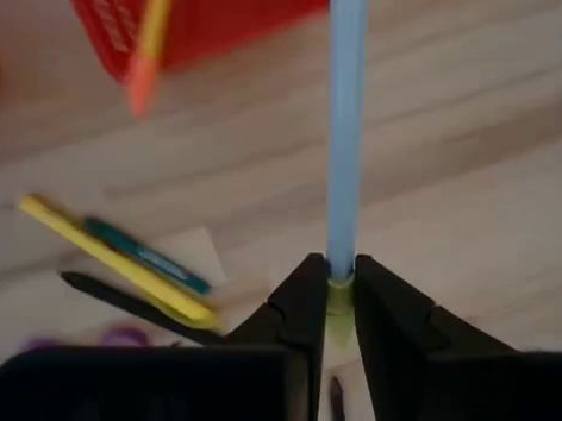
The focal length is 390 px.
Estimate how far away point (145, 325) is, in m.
0.256
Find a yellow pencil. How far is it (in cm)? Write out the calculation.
Position in the image: (162, 291)
Endpoints: (22, 200), (213, 327)
Apparent span = √((213 - 22)² + (327 - 200)²) = 229 px
True span ≈ 13.6 cm
Distance from the camera = focal length × true span / apparent span = 390 × 13.6 / 229 = 23.2 cm
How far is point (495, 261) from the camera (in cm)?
28.7
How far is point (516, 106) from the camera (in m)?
0.257
